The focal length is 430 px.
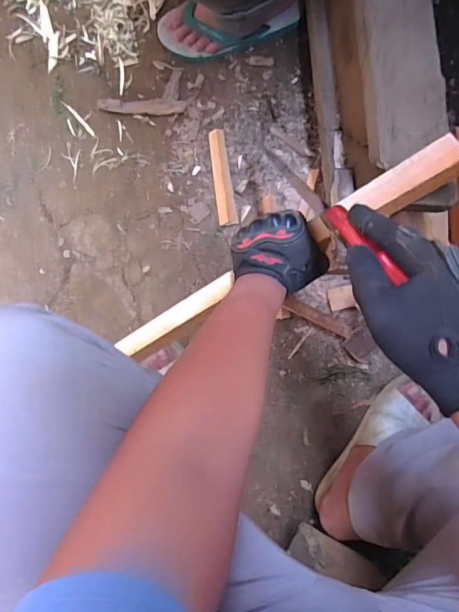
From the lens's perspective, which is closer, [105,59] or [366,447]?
[366,447]

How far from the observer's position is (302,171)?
0.792m

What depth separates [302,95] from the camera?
81.1cm

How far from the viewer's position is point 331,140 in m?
0.697

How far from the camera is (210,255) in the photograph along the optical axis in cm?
79.4

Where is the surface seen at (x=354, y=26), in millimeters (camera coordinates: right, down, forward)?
(176, -394, 604)

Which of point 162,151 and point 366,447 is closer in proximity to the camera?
point 366,447

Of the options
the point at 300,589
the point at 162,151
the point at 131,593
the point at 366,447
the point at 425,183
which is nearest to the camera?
the point at 131,593

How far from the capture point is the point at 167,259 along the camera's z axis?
80.6cm

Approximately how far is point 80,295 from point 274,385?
1.312 feet

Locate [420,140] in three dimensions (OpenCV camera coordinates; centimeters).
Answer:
(25.1, -21.7, 56.3)

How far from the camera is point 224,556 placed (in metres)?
0.277

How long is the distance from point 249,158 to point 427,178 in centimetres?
37.8

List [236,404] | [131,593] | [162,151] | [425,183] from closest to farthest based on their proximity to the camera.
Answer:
[131,593], [236,404], [425,183], [162,151]

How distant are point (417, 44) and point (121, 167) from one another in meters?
0.535

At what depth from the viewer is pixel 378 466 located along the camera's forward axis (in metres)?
0.595

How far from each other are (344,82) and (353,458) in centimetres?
59.5

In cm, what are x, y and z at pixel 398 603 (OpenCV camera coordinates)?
(15.5, 27.3, 39.4)

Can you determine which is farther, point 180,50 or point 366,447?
point 180,50

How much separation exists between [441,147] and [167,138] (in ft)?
1.664

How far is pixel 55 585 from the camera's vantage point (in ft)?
0.686

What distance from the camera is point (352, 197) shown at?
20.96 inches

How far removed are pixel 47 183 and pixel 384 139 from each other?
633 millimetres
